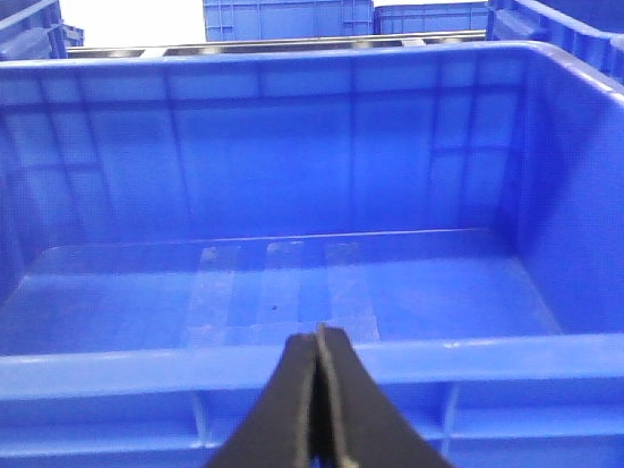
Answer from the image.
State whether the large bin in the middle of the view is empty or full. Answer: The bin is empty.
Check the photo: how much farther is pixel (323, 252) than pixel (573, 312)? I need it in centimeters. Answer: 10.2 centimeters
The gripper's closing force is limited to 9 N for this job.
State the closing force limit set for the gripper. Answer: 9 N
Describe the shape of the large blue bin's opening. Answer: The opening is roughly rectangular.
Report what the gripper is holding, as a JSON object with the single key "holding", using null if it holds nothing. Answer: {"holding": null}
